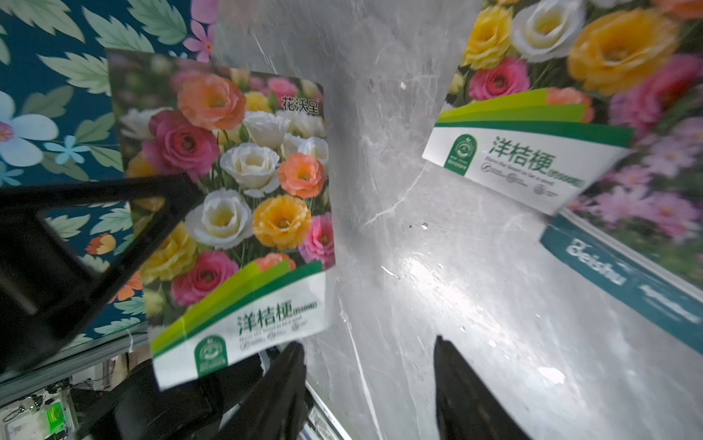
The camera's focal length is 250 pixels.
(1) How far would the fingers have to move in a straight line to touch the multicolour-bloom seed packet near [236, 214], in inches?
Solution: Roughly 4.2 inches
